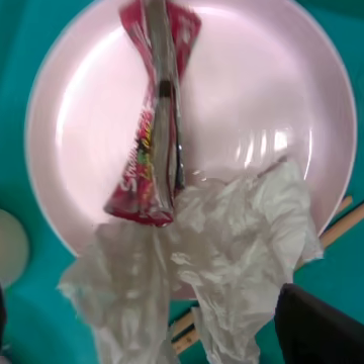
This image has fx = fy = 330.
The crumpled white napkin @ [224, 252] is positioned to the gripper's right.
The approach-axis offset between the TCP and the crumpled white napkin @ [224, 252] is 7.1 cm.
